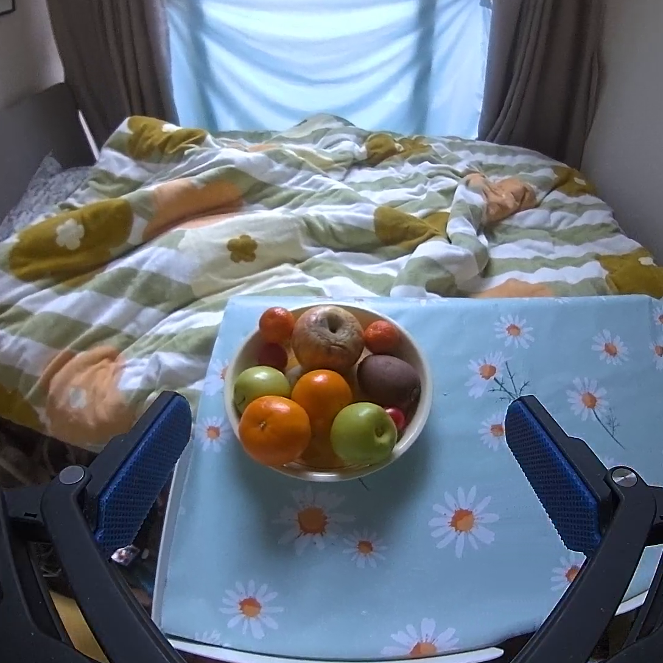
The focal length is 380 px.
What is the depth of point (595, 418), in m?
0.340
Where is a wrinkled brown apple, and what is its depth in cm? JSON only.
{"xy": [329, 336], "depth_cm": 34.7}
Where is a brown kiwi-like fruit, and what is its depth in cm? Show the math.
Position in the image: (389, 377)
Endpoints: (357, 372), (420, 390)
Span in the image = √((420 − 357)² + (390 − 372)²) = 66 px
Physical span ≈ 6.3 cm
Depth = focal length × physical span / span in the image = 380 × 6.3 / 66 = 36.3 cm
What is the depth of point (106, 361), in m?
0.613
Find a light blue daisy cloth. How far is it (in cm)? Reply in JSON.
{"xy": [510, 565], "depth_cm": 24.0}
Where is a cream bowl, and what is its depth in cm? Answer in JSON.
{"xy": [423, 403], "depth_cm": 33.3}
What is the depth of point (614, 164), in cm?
107.2
